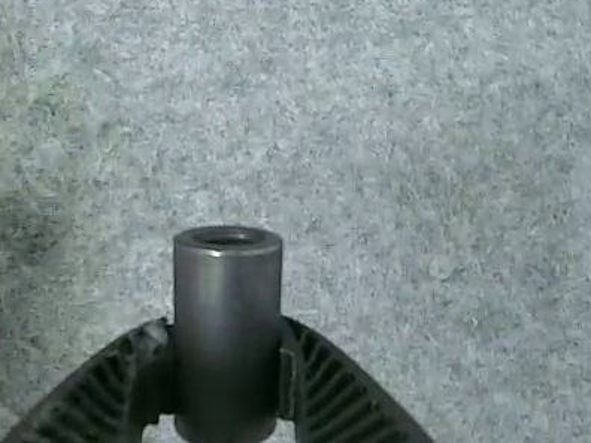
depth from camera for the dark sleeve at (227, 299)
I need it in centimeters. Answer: About 12.0 cm from the camera.
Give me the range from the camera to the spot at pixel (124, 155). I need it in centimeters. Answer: Somewhere near 30.3 cm.
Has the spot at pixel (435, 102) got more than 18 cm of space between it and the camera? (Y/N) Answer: Y
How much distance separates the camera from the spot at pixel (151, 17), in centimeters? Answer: The camera is 32.3 cm from the spot at pixel (151, 17).
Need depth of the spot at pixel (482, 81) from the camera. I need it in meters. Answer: I'd say 0.331 m.
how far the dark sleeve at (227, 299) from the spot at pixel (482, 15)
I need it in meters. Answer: Best guess: 0.269 m.
